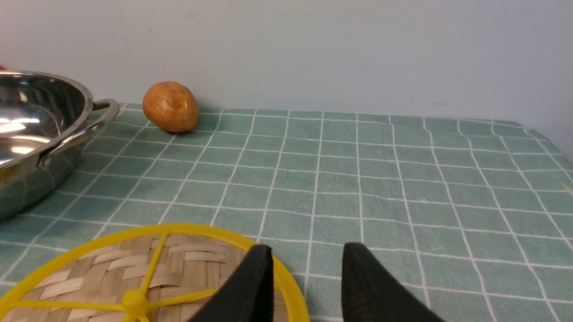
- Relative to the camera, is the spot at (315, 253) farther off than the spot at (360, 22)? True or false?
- False
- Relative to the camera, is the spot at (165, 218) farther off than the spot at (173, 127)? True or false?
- False
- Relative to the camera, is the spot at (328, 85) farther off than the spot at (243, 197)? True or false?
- True
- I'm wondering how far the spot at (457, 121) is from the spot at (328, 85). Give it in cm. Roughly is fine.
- Best guess: 18 cm.
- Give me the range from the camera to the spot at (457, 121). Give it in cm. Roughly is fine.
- The camera is 56 cm from the spot at (457, 121).
